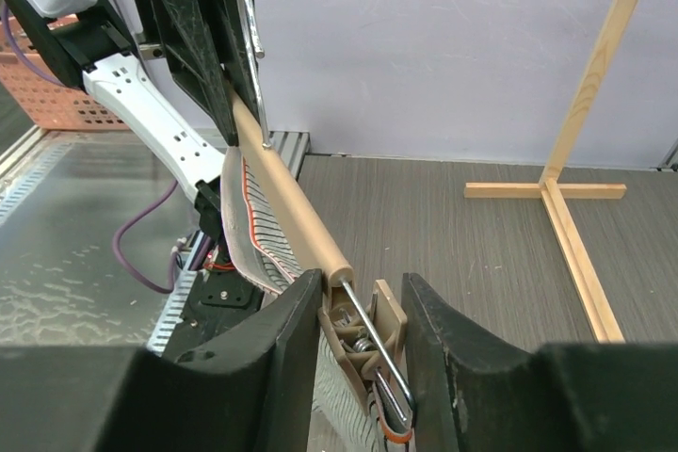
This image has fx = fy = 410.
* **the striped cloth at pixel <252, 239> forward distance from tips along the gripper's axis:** 6.3 cm.
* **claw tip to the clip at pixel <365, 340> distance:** 2.1 cm.
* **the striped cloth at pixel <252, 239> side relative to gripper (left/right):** Left.
